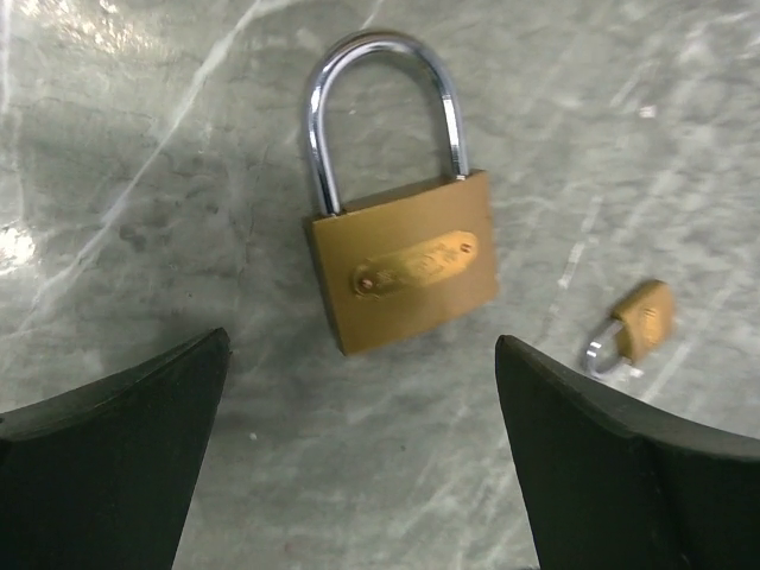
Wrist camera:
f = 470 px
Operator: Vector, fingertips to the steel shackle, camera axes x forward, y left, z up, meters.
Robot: (-0.004, 0.002, 0.093)
